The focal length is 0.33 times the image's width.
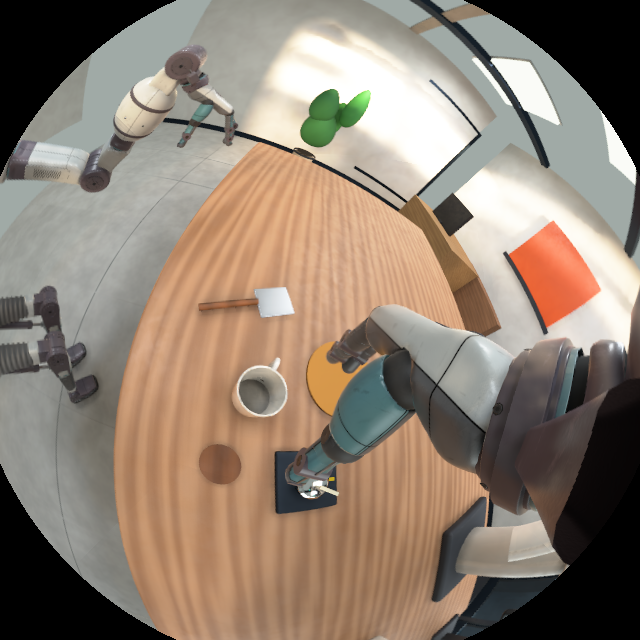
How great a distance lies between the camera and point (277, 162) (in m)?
0.914

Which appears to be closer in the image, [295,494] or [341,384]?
[295,494]

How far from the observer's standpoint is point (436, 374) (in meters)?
0.071

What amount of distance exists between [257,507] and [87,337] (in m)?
1.258

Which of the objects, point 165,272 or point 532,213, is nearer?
point 165,272

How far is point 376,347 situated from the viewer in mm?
134

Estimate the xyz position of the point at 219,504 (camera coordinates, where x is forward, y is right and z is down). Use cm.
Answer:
(24.9, -18.3, 33.6)

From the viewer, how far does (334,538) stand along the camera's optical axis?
29.5cm

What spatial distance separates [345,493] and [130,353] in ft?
1.794

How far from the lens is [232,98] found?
1825 mm

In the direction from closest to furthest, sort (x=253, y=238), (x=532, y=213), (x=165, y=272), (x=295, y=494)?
(x=295, y=494) → (x=165, y=272) → (x=253, y=238) → (x=532, y=213)

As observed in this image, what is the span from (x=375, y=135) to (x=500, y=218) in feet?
8.722

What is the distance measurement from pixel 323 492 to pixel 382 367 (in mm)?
387

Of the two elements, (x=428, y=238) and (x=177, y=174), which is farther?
(x=428, y=238)

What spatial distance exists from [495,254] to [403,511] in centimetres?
391.1

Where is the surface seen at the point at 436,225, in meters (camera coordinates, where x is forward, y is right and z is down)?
(2.346, 1.565, -1.270)

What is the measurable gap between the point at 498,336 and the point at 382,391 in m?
3.576

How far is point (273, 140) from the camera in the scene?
8.734ft

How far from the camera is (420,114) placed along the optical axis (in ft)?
6.767

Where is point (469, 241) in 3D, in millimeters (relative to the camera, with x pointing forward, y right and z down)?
(3126, 2843, -1493)

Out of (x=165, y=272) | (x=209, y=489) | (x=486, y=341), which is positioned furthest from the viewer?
(x=165, y=272)

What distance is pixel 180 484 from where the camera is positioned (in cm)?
23.4

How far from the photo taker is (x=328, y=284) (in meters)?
0.644
